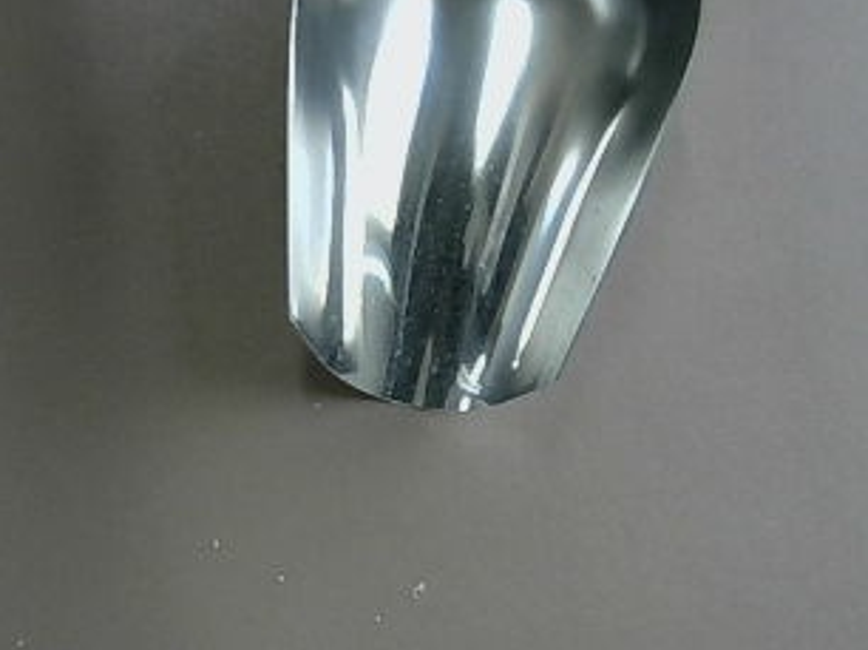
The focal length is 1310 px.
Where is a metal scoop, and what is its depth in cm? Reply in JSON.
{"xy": [494, 18], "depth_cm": 32.7}
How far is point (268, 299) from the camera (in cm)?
34.2
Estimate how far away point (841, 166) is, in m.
0.353
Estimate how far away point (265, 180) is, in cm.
34.5
